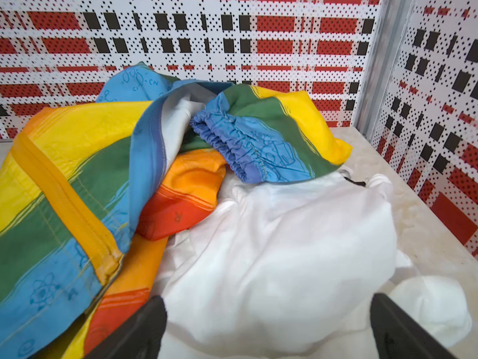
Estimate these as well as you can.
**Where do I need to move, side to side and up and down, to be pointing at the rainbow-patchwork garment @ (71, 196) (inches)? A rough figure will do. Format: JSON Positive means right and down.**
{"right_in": -6, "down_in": 0}

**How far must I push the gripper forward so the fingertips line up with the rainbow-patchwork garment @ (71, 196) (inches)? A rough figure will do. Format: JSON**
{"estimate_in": 3}

